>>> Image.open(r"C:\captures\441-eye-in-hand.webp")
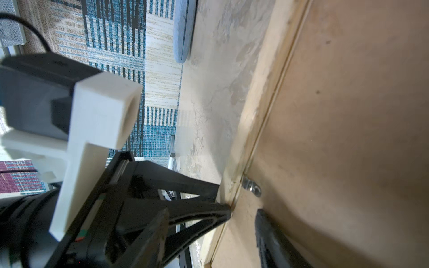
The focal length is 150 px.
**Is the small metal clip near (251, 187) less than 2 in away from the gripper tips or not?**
Yes

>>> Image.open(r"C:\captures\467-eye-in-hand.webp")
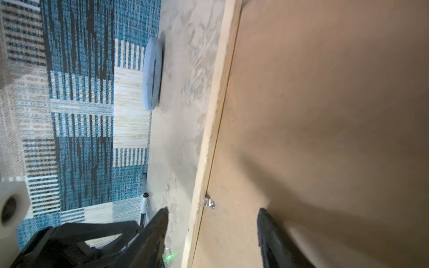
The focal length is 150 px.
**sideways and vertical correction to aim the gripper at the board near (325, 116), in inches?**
Right 2.2 in and up 2.4 in

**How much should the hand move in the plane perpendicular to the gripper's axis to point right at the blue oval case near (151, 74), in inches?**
Left 5.3 in and up 1.7 in

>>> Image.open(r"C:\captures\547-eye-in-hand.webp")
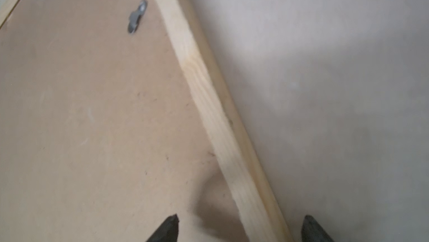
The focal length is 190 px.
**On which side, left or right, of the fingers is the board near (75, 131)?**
Left

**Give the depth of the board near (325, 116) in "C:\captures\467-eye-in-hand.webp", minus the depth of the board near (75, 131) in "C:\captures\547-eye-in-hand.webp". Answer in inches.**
-3.4 in

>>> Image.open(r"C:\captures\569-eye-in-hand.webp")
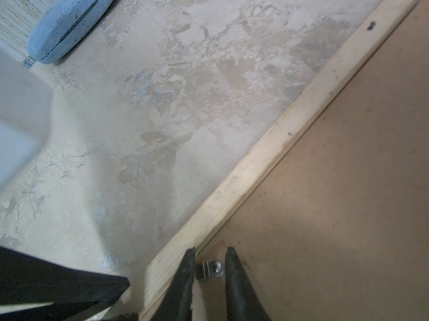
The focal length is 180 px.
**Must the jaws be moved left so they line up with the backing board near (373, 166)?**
No

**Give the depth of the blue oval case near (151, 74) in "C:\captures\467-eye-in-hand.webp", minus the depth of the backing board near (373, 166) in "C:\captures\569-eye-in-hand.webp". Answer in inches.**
10.1 in

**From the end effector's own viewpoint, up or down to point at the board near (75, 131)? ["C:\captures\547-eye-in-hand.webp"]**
Up

